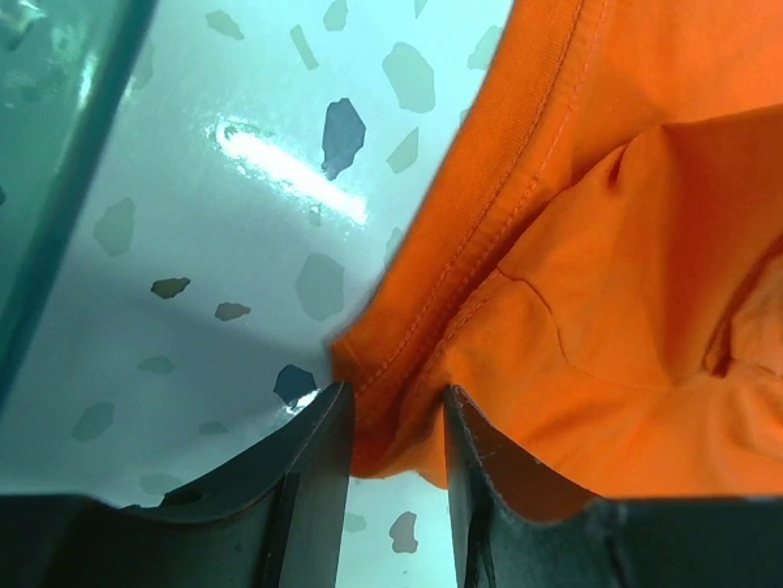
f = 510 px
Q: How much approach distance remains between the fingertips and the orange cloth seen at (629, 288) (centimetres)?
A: 5.7
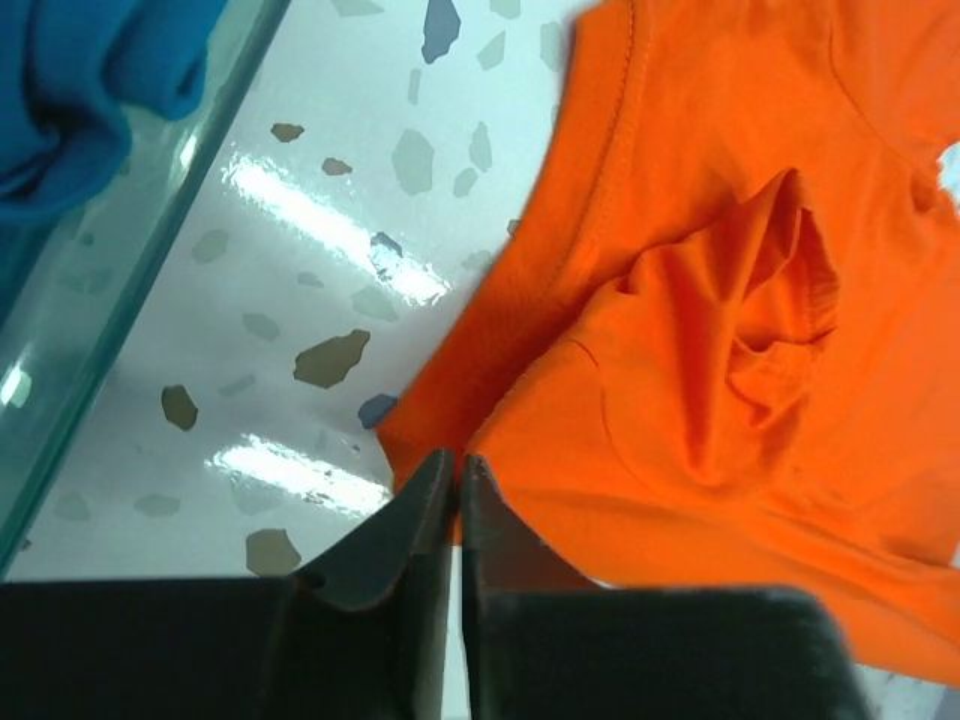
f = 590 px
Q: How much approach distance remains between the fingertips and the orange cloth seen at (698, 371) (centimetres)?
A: 8.1
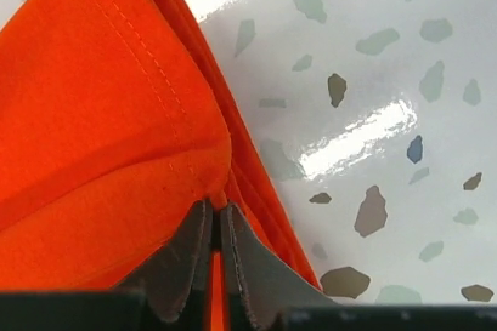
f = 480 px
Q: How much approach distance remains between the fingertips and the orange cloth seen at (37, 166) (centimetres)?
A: 3.2
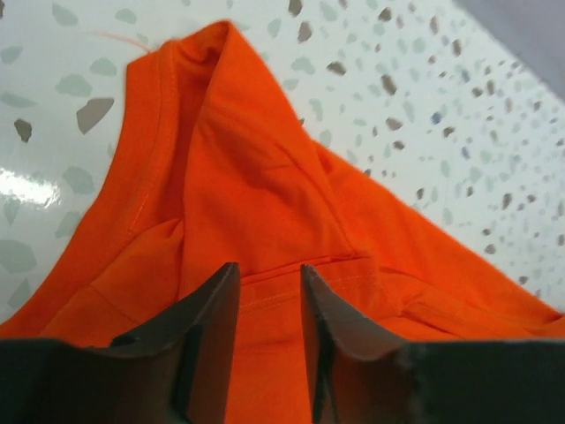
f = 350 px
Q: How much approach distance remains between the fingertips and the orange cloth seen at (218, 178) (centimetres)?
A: 7.9
